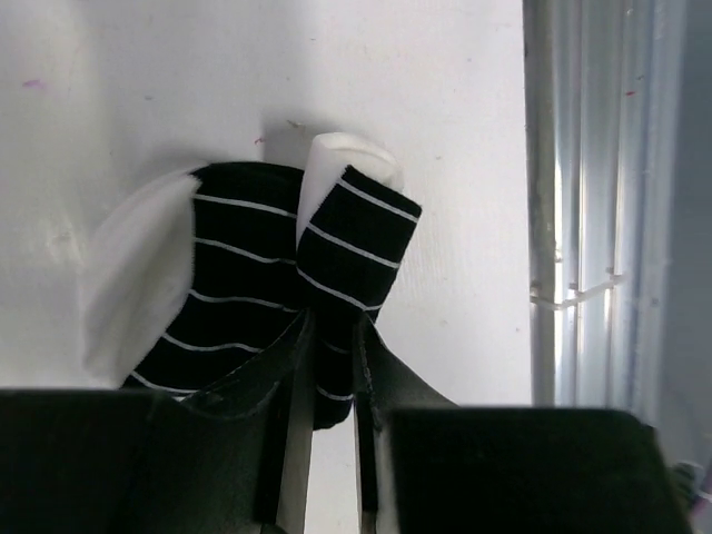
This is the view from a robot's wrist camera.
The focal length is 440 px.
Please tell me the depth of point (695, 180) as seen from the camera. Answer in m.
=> Approx. 0.257 meters.
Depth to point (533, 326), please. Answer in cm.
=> Approx. 22.9 centimeters.
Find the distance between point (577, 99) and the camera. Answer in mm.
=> Approx. 206 millimeters.
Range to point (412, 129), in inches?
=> Approx. 6.9 inches.
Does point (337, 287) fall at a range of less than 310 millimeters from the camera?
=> Yes.
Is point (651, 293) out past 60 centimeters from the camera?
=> No.
